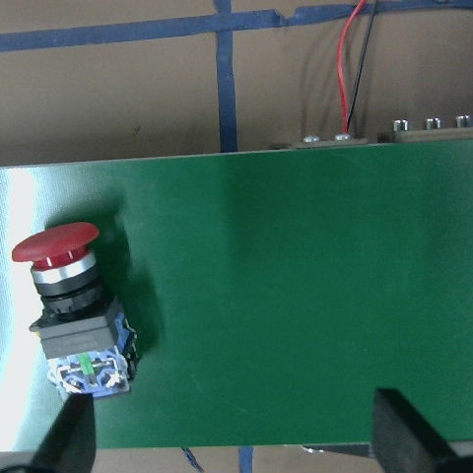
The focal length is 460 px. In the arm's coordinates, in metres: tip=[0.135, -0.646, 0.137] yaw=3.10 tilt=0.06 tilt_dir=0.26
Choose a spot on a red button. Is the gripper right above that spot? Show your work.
Red button: pixel (55, 246)
Where the gripper would land: (228, 332)
Error right in the image ≈ -0.073 m
Error up in the image ≈ 0.050 m
Image right, in the arm's axes = (cos(yaw), sin(yaw)) = (cos(3.10), sin(3.10)) = (-0.999, 0.042)
Image up, in the arm's axes = (-sin(yaw), cos(yaw)) = (-0.042, -0.999)
Move = error right × image right + error up × image up = -0.073 × (-0.999, 0.042) + 0.050 × (-0.042, -0.999) = (0.071, -0.053) m
Goal = tip + move = (0.135, -0.646) + (0.071, -0.053) = (0.206, -0.699) m
Distance to move = √(0.071² + (-0.053)²) = 0.089 m
Lined up (within 0.02 m)? 0.089 ≥ 0.02, so no
